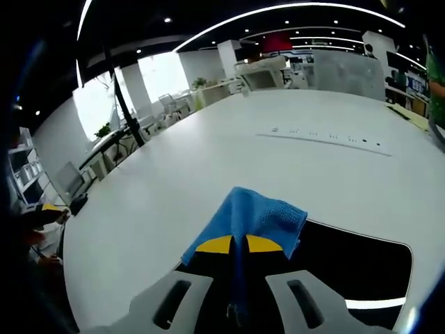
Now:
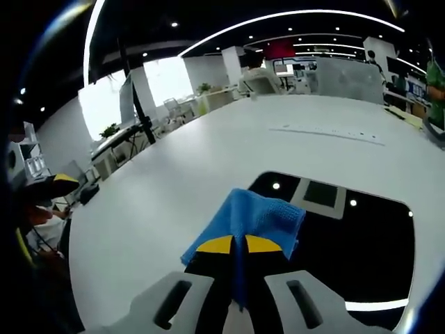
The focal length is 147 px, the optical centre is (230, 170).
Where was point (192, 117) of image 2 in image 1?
[188, 113]
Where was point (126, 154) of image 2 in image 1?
[122, 152]
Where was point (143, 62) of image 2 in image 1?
[138, 59]
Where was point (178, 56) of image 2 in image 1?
[173, 51]
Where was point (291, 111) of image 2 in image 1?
[284, 110]
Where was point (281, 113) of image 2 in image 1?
[272, 112]
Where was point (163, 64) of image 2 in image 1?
[158, 59]
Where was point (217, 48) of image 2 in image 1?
[213, 42]
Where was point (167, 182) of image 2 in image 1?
[141, 201]
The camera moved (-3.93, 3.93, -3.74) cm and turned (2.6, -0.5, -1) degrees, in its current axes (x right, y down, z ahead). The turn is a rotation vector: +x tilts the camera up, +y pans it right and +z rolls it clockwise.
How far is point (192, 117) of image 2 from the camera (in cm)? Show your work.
In image 1: (188, 113)
Lens distortion: too large to triangulate
Depth: about 393.4 cm
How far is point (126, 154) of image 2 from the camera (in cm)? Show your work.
In image 1: (122, 152)
Lens distortion: too large to triangulate
Depth: about 291.7 cm
